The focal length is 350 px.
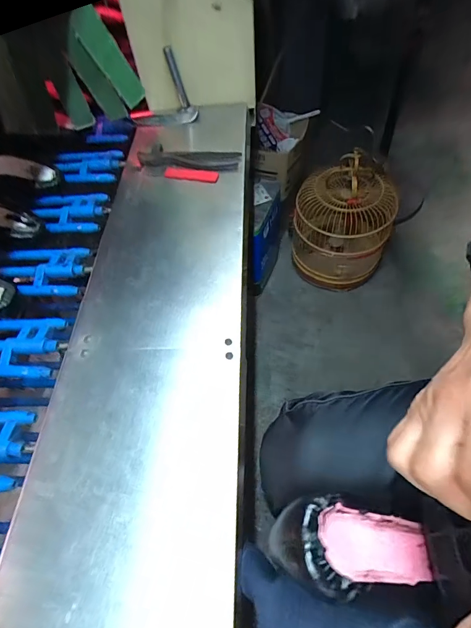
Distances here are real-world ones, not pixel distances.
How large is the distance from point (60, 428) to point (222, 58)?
71.6 centimetres

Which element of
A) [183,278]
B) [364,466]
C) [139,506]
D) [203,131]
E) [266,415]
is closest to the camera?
[364,466]

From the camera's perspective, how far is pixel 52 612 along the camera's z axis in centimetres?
31.9

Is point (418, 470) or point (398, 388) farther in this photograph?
point (398, 388)

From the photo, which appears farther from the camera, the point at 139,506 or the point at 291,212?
the point at 291,212

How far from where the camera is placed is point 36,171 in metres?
0.688

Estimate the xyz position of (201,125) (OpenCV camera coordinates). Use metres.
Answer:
(-0.075, -0.414, 0.765)

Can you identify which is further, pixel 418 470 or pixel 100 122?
pixel 100 122

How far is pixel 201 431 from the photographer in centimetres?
39.6

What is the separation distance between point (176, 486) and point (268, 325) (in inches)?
38.29

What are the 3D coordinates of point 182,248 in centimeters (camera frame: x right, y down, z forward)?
(-8.3, -10.3, 55.1)

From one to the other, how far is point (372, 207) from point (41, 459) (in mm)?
1134

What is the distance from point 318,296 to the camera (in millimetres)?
1400

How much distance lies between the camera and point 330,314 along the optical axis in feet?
4.398

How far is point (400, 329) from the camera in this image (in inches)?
50.88

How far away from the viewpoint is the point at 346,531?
240 mm

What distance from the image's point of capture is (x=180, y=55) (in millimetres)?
740

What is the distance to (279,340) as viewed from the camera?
1.290m

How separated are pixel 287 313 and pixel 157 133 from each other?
79.0cm

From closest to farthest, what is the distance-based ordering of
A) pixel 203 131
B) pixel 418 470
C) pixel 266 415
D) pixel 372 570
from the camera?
pixel 418 470 → pixel 372 570 → pixel 203 131 → pixel 266 415

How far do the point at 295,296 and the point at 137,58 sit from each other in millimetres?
940

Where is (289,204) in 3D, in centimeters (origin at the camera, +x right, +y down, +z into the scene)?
(21.1, -42.5, 136.0)

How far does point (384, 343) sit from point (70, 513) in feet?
3.815
